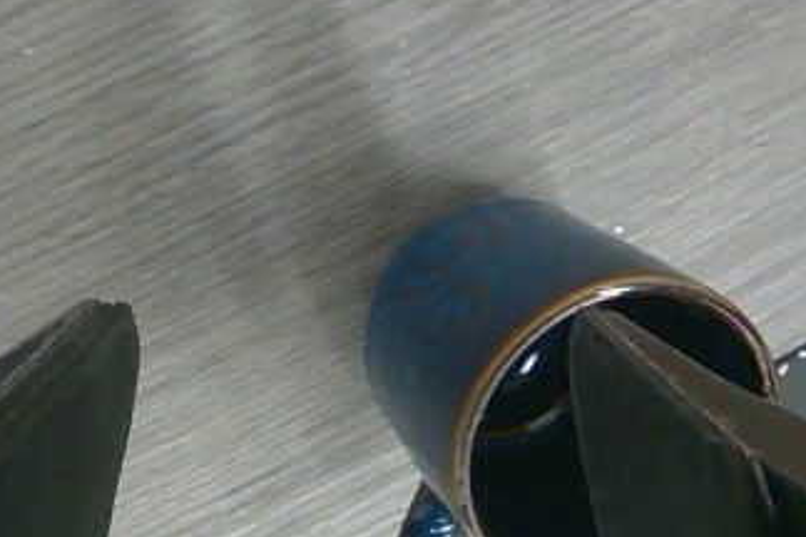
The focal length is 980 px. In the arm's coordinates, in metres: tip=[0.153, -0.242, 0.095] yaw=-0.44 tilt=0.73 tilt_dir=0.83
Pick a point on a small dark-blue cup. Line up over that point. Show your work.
Small dark-blue cup: at (446, 319)
Where the gripper would land: (263, 225)
Error right in the picture ≈ 0.027 m
Error up in the picture ≈ -0.010 m
Picture right, in the arm's axes = (cos(yaw), sin(yaw)) = (cos(-0.44), sin(-0.44)) = (0.905, -0.426)
Picture up, in the arm's axes = (-sin(yaw), cos(yaw)) = (0.426, 0.905)
Move = error right × picture right + error up × picture up = 0.027 × (0.905, -0.426) + (-0.010) × (0.426, 0.905) = (0.020, -0.021) m
Goal = tip + move = (0.153, -0.242) + (0.020, -0.021) = (0.173, -0.263) m
Length of the move = √(0.020² + (-0.021)²) = 0.029 m
Lined up before moving (within 0.02 m)? 0.029 ≥ 0.02, so no
